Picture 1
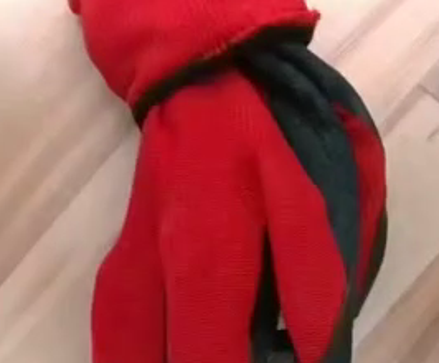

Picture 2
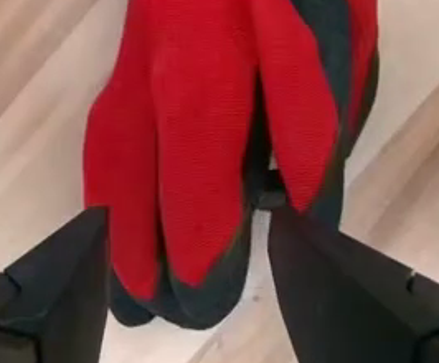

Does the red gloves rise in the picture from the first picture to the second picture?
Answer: Yes
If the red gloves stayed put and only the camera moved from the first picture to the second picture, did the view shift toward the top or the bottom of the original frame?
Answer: The bottom
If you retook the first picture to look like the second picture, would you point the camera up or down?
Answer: Down
